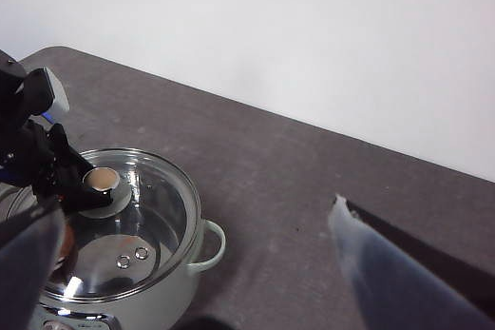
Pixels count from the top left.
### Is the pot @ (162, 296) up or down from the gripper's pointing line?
Down.

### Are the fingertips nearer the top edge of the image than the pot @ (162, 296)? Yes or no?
Yes.

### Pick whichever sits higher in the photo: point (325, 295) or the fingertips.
The fingertips.

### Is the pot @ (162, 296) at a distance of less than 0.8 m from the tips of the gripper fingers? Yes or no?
Yes.

